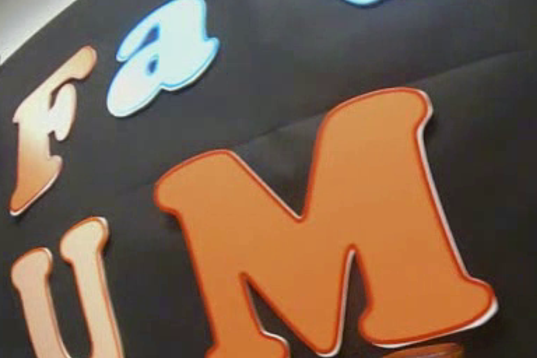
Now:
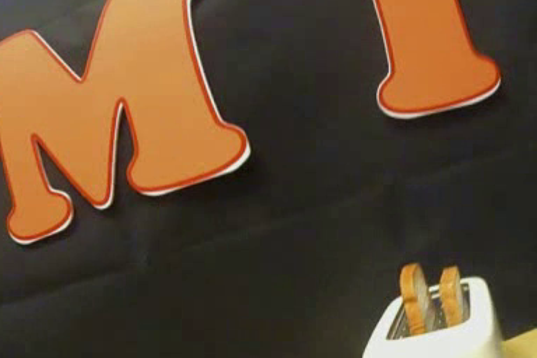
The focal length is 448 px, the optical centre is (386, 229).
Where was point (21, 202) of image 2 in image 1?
[225, 339]
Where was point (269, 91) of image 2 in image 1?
[504, 236]
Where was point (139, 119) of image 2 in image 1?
[372, 269]
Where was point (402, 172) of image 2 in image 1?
out of view
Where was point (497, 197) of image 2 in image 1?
out of view
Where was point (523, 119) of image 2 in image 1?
out of view
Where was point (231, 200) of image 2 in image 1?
[477, 351]
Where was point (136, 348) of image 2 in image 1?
out of view
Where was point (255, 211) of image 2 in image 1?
out of view
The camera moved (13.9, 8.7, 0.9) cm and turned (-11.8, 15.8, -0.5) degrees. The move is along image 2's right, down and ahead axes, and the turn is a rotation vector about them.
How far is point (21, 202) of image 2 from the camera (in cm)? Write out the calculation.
In image 1: (225, 339)
Lens distortion: too large to triangulate
Depth by eye ≈ 42.8 cm
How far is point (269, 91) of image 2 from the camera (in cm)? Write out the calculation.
In image 1: (504, 236)
Lens distortion: too large to triangulate
Depth by eye ≈ 46.2 cm
